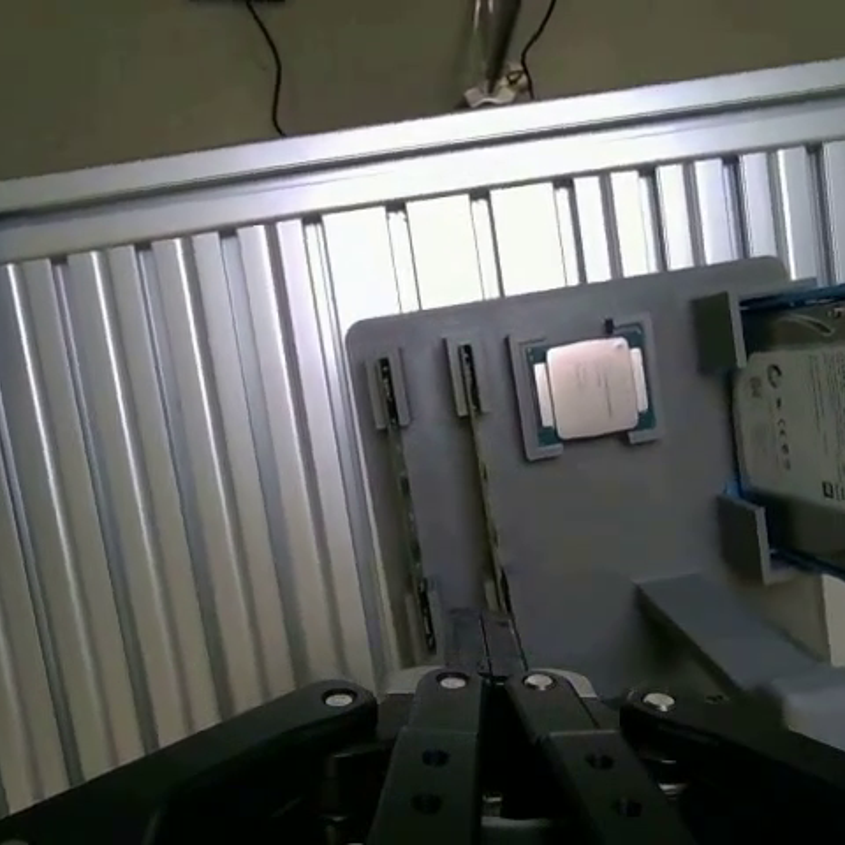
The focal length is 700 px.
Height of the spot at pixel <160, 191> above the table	0.000 meters
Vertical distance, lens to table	0.328 meters
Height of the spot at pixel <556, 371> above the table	0.019 meters
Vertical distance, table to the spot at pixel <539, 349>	0.017 meters
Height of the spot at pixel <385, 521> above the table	0.000 meters
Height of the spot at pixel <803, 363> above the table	0.071 meters
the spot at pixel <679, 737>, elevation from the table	0.235 meters
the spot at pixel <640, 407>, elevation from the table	0.017 meters
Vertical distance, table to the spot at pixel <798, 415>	0.064 meters
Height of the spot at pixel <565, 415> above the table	0.018 meters
